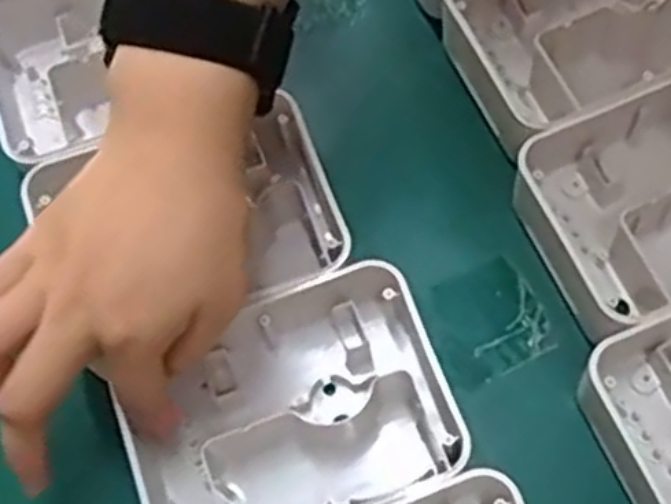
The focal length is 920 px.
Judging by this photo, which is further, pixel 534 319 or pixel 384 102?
pixel 384 102

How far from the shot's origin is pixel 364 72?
48.9 cm

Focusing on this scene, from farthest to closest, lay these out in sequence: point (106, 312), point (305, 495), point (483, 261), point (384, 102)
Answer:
point (384, 102)
point (483, 261)
point (305, 495)
point (106, 312)

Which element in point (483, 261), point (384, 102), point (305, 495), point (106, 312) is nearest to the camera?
point (106, 312)

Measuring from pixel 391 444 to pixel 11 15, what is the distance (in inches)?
10.78

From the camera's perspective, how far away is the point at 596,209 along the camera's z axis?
0.433 m

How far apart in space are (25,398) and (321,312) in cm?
13.3

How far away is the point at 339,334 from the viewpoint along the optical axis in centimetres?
40.6

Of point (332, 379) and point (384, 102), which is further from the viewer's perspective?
point (384, 102)

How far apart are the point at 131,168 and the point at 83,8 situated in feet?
0.582

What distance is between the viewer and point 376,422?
0.392m

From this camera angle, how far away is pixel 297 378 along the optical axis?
1.314 ft

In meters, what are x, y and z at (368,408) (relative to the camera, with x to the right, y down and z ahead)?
(0.014, 0.068, 0.394)

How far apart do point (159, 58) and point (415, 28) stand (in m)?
0.200

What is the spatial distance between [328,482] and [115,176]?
0.502 ft

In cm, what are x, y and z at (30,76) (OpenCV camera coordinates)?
(-15.1, -8.6, 47.7)

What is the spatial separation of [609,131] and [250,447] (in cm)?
22.2

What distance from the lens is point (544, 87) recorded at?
1.478ft

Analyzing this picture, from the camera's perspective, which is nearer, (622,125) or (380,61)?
(622,125)

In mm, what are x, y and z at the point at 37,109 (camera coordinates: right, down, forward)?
(-146, -69, 470)

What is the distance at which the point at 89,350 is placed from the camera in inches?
12.96

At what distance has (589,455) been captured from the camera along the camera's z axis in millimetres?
391

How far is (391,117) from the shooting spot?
0.482 meters
